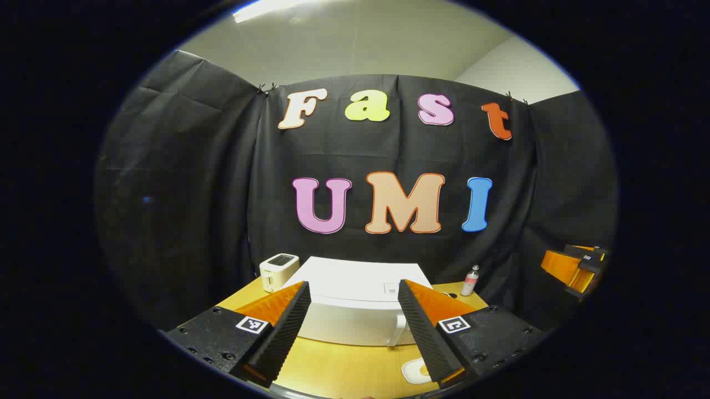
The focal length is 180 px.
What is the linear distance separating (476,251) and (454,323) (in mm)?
833

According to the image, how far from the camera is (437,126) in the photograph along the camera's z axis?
724 mm

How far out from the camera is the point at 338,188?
0.790 m

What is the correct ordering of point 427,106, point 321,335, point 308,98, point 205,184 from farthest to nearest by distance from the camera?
point 308,98
point 427,106
point 205,184
point 321,335

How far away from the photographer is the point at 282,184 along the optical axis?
2.808ft

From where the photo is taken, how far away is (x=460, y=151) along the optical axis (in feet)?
2.298

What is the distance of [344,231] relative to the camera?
0.790m

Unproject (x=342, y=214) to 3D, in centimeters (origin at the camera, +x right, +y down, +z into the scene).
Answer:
(-5.7, 6.0, 79.3)

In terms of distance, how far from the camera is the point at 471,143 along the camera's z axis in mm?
680

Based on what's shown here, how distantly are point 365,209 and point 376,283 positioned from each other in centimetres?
40.2

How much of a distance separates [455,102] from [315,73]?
90.9 centimetres

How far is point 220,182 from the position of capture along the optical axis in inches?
27.28

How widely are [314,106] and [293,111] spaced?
5.07 inches

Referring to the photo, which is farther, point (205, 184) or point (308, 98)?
point (308, 98)

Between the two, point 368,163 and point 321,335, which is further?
point 368,163

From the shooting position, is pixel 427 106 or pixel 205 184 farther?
pixel 427 106

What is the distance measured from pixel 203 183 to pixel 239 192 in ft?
0.812

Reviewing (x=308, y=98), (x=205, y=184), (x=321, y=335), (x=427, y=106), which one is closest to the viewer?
(x=321, y=335)

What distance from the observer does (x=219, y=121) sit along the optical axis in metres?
0.618

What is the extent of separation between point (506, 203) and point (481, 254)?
313 mm

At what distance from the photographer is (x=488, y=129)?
2.180 ft

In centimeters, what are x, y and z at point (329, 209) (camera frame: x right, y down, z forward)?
(-12.0, 3.9, 81.0)

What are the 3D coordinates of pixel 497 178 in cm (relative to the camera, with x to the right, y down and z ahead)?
(71.1, -13.7, 66.6)
